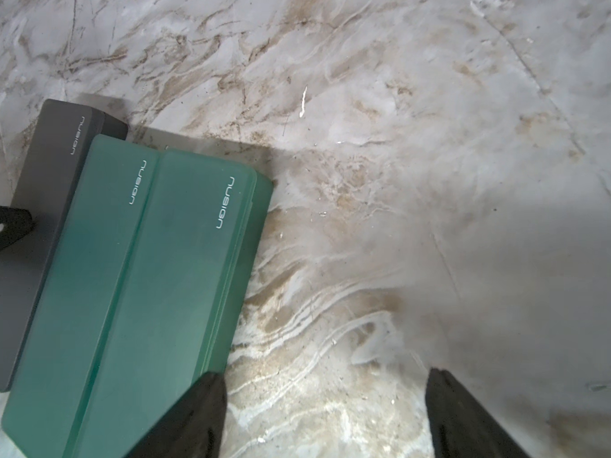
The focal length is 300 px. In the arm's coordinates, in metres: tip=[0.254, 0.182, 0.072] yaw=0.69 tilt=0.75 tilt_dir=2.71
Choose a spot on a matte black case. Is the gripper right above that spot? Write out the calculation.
Matte black case: pixel (68, 127)
Spot straight below the gripper: (374, 348)
Error right in the image ~ -0.220 m
Error up in the image ~ 0.132 m
Image right, in the arm's axes = (cos(yaw), sin(yaw)) = (cos(0.69), sin(0.69)) = (0.771, 0.637)
Image up, in the arm's axes = (-sin(yaw), cos(yaw)) = (-0.637, 0.771)
Move = error right * image right + error up * image up = -0.220 * (0.771, 0.637) + 0.132 * (-0.637, 0.771) = (-0.254, -0.038) m
Goal = tip + move = (0.254, 0.182) + (-0.254, -0.038) = (0.000, 0.144) m
Distance to move = sqrt((-0.254)**2 + (-0.038)**2) = 0.257 m
Lined up (within 0.02 m)? 0.257 >= 0.02, so no
